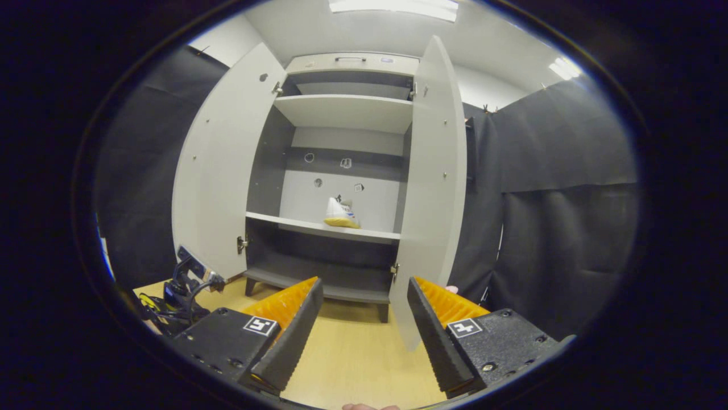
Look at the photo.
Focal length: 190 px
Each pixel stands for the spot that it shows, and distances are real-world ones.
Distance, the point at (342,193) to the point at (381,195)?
0.158 metres

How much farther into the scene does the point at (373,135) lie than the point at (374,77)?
0.212 metres

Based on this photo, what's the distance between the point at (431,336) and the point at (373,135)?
0.787 metres

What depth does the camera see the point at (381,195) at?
0.724 metres

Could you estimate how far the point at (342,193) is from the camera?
0.729 metres

